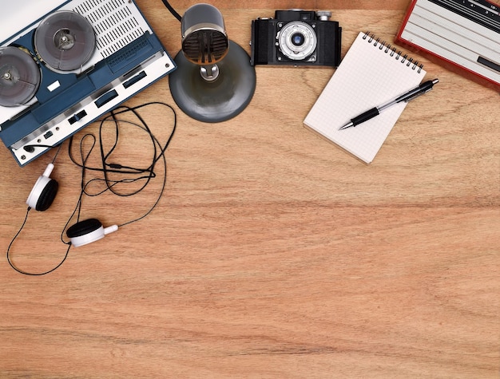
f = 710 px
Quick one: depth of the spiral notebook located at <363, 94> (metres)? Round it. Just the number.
0.94

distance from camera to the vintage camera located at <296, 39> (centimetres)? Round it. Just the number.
93

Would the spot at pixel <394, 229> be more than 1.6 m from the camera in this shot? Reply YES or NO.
NO

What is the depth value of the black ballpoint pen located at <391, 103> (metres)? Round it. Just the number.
0.94

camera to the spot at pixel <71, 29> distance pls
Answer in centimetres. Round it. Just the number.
89

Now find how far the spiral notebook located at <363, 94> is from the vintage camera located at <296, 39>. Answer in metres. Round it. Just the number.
0.11

